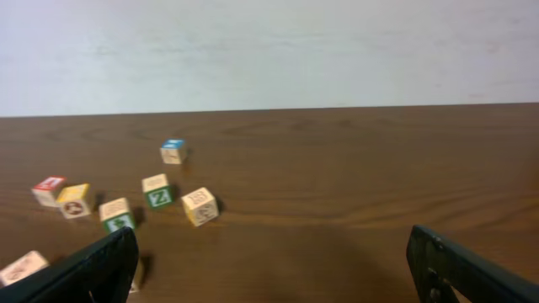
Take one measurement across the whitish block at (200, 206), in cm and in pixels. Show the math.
Real size ≈ 3.9 cm
Endpoints: (193, 192), (208, 221)
Size in pixels = √((208 − 193)² + (221 − 192)²) = 33 px
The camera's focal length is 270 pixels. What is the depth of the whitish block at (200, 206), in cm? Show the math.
Distance = focal length × real size / size in pixels = 270 × 3.9 / 33 = 31.9 cm
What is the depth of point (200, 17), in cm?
52.4
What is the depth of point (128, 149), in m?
0.497
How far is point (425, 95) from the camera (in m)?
0.558
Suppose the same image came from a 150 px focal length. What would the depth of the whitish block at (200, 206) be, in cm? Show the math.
Distance = focal length × real size / size in pixels = 150 × 3.9 / 33 = 17.7 cm
